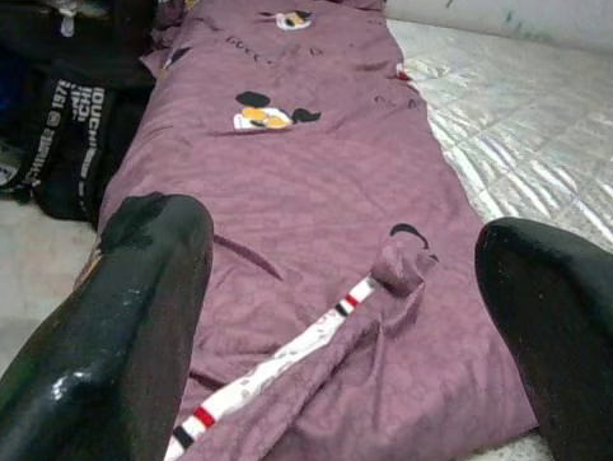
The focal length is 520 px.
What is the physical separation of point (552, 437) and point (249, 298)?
1.253 feet

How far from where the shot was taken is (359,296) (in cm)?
44.8

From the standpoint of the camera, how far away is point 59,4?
1.005 metres

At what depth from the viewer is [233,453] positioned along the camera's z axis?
0.949 ft

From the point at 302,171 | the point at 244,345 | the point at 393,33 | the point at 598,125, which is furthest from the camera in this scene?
the point at 393,33

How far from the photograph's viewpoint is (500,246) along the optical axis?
0.302ft

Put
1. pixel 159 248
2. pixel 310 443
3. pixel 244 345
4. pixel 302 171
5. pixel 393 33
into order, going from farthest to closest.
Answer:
1. pixel 393 33
2. pixel 302 171
3. pixel 244 345
4. pixel 310 443
5. pixel 159 248

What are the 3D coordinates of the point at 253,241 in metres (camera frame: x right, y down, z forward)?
(-0.053, 0.010, 0.518)

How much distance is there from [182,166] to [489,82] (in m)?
0.769

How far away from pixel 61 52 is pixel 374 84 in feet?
2.138

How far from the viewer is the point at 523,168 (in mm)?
785

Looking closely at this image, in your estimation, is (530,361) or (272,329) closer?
(530,361)

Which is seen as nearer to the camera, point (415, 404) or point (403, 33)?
point (415, 404)

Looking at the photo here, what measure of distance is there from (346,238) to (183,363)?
1.498ft

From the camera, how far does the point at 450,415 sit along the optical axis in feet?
1.191

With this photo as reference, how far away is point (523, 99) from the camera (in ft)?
3.414

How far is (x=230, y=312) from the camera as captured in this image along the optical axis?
435mm

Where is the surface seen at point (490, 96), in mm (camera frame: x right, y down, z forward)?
(376, -276, 1032)

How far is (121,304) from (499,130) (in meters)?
0.920

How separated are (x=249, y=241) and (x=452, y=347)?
21.9cm

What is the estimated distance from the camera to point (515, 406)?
39.6 cm

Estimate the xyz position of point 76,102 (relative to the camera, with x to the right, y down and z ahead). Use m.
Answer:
(-0.464, -0.259, 1.034)

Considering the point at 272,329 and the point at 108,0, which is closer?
the point at 272,329
